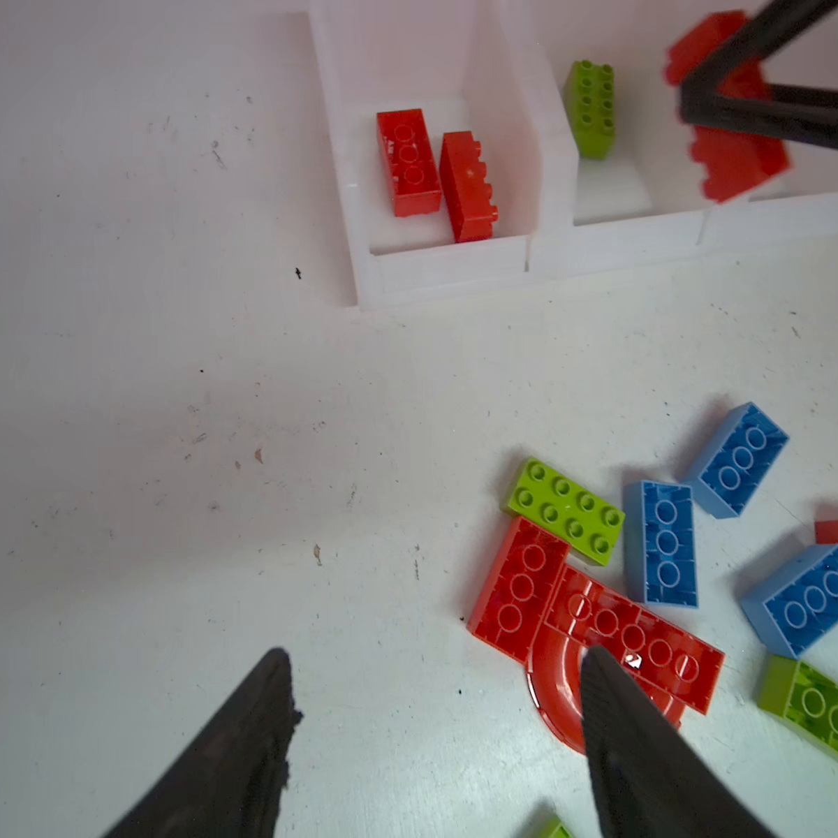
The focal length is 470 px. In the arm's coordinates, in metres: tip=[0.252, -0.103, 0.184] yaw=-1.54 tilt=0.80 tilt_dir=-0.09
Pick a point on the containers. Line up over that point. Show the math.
Containers: pixel (554, 240)
Going straight down, the gripper lands at: (394, 618)
Error right in the picture: about 0.090 m
Error up in the picture: about 0.198 m
Picture right, in the arm's axes = (cos(yaw), sin(yaw)) = (cos(-1.54), sin(-1.54)) = (0.031, -1.000)
Picture up, in the arm's axes = (-sin(yaw), cos(yaw)) = (1.000, 0.031)
Move = error right * picture right + error up * picture up = 0.090 * (0.031, -1.000) + 0.198 * (1.000, 0.031) = (0.201, -0.084) m
Target = tip + move = (0.252, -0.103) + (0.201, -0.084) = (0.453, -0.187) m
Length of the move = sqrt(0.201^2 + (-0.084)^2) = 0.218 m
Lined up before the move (within 0.02 m)? 0.218 >= 0.02, so no
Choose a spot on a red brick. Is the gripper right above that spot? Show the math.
Red brick: pixel (739, 170)
Going straight down, the gripper lands at: (394, 618)
Error right in the picture: about 0.130 m
Error up in the picture: about 0.164 m
Picture right, in the arm's axes = (cos(yaw), sin(yaw)) = (cos(-1.54), sin(-1.54)) = (0.031, -1.000)
Picture up, in the arm's axes = (-sin(yaw), cos(yaw)) = (1.000, 0.031)
Move = error right * picture right + error up * picture up = 0.130 * (0.031, -1.000) + 0.164 * (1.000, 0.031) = (0.168, -0.125) m
Target = tip + move = (0.252, -0.103) + (0.168, -0.125) = (0.420, -0.228) m
Length of the move = sqrt(0.168^2 + (-0.125)^2) = 0.209 m
Lined up (within 0.02 m)? 0.209 >= 0.02, so no
